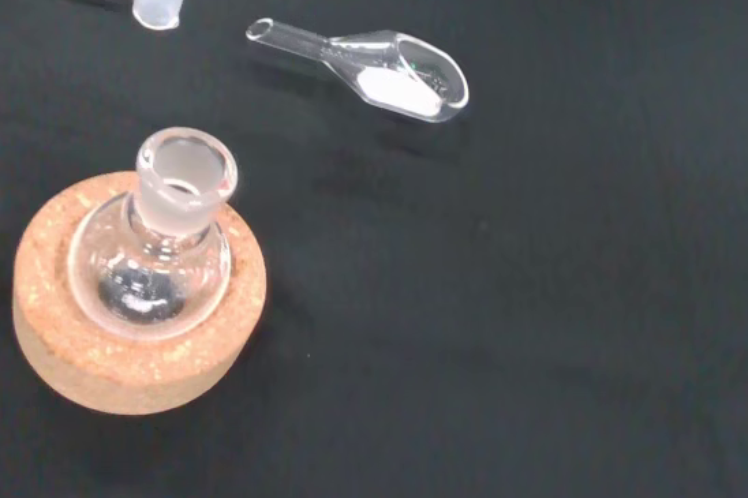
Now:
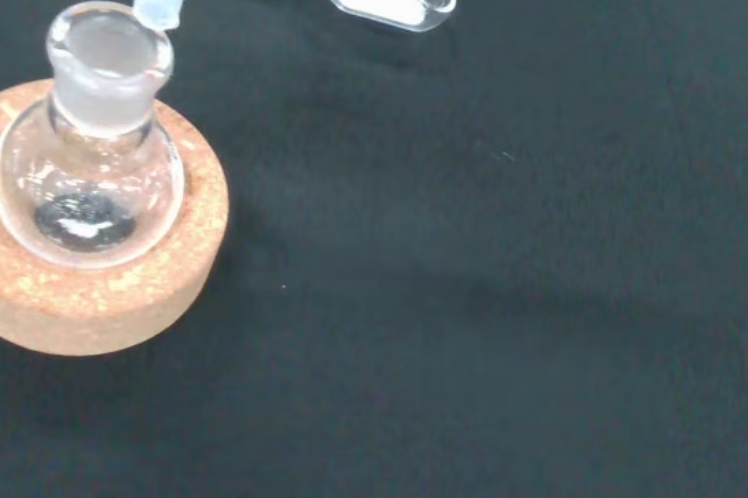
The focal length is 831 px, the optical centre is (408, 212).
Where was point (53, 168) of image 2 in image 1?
[124, 256]
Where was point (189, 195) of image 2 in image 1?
[233, 277]
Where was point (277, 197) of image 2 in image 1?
[304, 272]
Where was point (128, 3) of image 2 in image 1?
[180, 95]
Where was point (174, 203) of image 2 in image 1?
[221, 285]
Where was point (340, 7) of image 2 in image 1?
[365, 99]
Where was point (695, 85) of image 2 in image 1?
[684, 172]
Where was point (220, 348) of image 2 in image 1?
[251, 410]
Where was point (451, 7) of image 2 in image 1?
[464, 102]
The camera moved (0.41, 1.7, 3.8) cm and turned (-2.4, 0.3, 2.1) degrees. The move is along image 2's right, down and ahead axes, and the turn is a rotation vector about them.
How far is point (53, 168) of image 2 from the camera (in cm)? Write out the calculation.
Match in image 1: (124, 256)
Lens distortion: small
Corrected for the turn = (124, 256) rotated by (2.4, -0.3, -2.1) degrees = (121, 232)
Parallax in x = 121 - 53 = 68 px
Pixels from centre = 121 - 408 = -287 px
Depth = (focal length * move right - pixels from centre * move ahead) / parallax = (831 * 0.41 - (-287) * 3.8) / 68 = (340.71 - (-1090.6)) / 68 = 1431.31 / 68 = 21.0 cm
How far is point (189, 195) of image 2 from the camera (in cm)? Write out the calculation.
Match in image 1: (233, 277)
Lens distortion: small
Corrected for the turn = (233, 277) rotated by (2.4, -0.3, -2.1) degrees = (231, 249)
Parallax in y = 249 - 195 = 54 px
Pixels from centre = 249 - 212 = 37 px
Depth = (focal length * move down - pixels from centre * move ahead) / parallax = (831 * 1.7 - 37 * 3.8) / 54 = (1412.7 - 140.6) / 54 = 1272.1 / 54 = 23.6 cm
